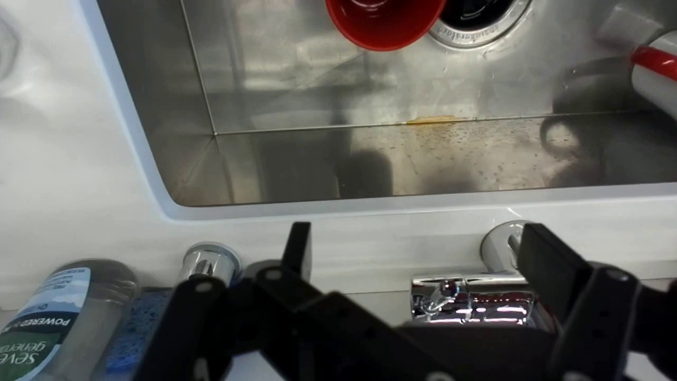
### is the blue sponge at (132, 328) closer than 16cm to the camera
Nope

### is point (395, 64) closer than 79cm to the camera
Yep

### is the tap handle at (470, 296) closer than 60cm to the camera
Yep

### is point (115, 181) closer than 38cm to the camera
Yep

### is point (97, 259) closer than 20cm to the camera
Nope

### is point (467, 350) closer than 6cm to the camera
Nope

